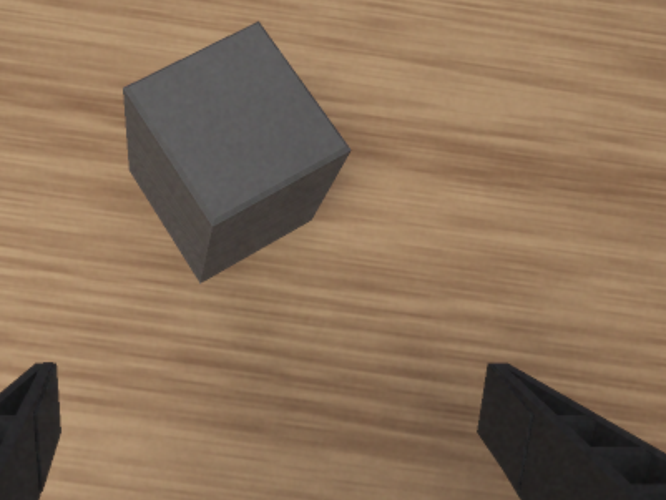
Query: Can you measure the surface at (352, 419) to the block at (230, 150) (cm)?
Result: 10.0
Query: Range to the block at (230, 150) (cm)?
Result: 20.1
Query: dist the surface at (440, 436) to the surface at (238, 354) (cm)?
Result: 7.2
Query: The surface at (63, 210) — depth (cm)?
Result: 24.3
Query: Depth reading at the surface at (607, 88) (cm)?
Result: 31.0
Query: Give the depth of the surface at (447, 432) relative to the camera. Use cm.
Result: 24.9
